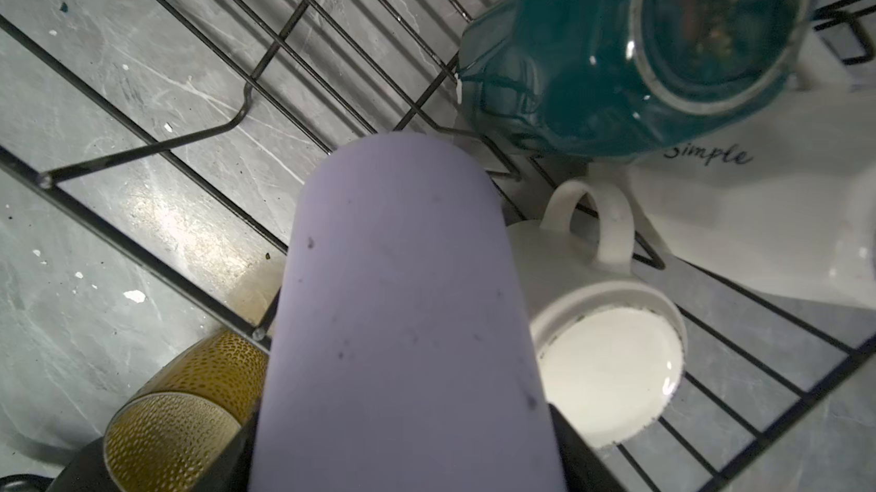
For the white mug located at [606, 323] to come late in a sideways sweep across the picture, which side should the sweep start on, right or left? Answer: left
If the tall matte lilac tumbler located at [457, 410] tows the white mug located at [606, 323] behind it, which way is the pair heading in the image, left or right? Answer: left
Imagine walking toward the camera from a point far beyond both objects along its line of sight. Which would you reach second, the white mug located at [606, 323] or the tall matte lilac tumbler located at [457, 410]? Answer: the tall matte lilac tumbler
